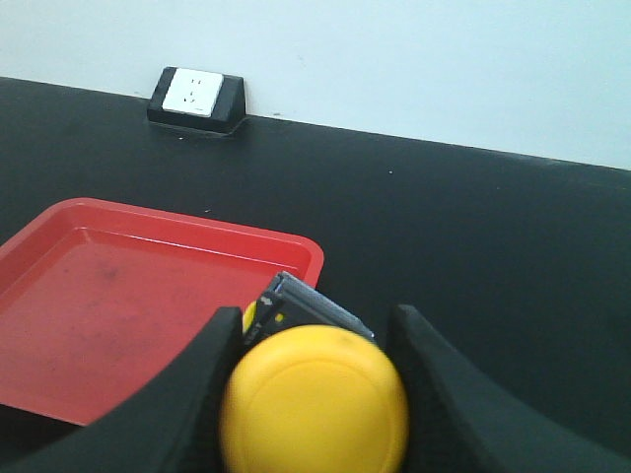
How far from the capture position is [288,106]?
0.86m

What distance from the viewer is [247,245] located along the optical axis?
21.82 inches

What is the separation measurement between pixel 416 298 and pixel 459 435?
1.541 feet

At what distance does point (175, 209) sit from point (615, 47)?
0.65 m

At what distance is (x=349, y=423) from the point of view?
7.1 centimetres

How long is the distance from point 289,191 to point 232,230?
15.1 cm

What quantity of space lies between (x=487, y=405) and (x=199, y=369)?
0.05m

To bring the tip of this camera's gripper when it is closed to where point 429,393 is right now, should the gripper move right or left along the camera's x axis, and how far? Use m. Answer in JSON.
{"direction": "right", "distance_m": 0.019}

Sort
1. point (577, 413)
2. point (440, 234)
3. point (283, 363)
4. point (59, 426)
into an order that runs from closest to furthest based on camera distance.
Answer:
point (283, 363)
point (59, 426)
point (577, 413)
point (440, 234)

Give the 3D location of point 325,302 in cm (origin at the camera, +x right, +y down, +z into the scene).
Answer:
(0.3, 2.5, 15.3)

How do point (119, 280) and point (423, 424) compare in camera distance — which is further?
point (119, 280)

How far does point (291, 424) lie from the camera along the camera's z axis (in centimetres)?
7.1

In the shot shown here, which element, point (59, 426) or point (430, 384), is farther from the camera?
point (59, 426)

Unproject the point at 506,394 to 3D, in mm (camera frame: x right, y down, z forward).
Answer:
(31, 29, 81)

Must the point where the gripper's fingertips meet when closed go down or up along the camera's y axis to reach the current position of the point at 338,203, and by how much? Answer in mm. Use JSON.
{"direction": "up", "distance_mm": 54}

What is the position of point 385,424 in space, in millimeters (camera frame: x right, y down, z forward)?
(10, 29, 71)

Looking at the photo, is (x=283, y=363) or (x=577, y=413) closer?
(x=283, y=363)

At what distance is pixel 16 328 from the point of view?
0.46m

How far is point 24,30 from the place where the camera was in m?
0.90

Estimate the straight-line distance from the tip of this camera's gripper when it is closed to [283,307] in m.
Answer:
0.03

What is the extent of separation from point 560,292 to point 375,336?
225 millimetres

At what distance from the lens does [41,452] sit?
0.208 ft

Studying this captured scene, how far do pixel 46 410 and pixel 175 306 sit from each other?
5.89 inches

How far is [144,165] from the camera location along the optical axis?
72.4 cm

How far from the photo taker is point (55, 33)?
89.1 cm

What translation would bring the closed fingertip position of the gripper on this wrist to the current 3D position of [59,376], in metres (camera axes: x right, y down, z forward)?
(-0.218, 0.103, 0.301)

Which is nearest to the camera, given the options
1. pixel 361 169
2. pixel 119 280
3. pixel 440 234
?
pixel 119 280
